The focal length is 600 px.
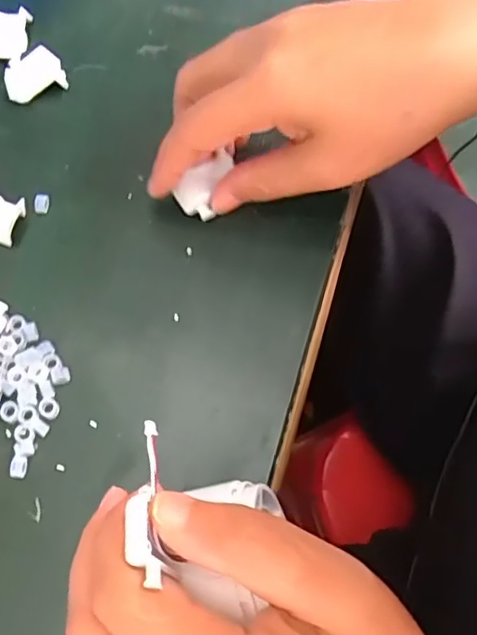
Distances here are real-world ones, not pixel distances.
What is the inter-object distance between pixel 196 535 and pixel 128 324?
136 mm

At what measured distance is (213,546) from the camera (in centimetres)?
17.5

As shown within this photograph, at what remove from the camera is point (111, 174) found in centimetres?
32.1

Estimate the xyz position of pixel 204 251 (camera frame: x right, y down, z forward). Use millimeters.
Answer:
(-19, -33, 304)

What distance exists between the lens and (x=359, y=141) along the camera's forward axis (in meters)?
0.255

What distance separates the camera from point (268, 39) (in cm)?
25.0

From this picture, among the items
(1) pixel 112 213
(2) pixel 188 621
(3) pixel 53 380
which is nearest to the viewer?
(2) pixel 188 621

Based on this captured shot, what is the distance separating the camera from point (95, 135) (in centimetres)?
32.8

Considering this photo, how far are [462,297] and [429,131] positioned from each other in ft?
0.800

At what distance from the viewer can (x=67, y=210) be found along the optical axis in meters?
0.314

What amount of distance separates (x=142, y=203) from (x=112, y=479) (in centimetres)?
14.3

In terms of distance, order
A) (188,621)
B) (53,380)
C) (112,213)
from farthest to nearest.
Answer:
(112,213), (53,380), (188,621)

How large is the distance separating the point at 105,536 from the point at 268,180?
6.85 inches

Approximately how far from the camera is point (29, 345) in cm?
27.8

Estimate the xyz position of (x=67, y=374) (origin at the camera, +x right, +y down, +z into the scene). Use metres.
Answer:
(-0.081, 0.027, 0.271)

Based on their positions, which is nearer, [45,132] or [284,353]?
[284,353]

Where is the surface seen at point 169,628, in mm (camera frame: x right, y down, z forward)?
(-20, 88, 165)

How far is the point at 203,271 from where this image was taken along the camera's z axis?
30.1 centimetres

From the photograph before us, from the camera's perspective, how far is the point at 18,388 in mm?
268

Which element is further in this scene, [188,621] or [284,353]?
[284,353]

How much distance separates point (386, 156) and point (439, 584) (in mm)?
257

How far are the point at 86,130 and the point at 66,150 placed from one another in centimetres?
1.6

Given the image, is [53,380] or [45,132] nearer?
[53,380]
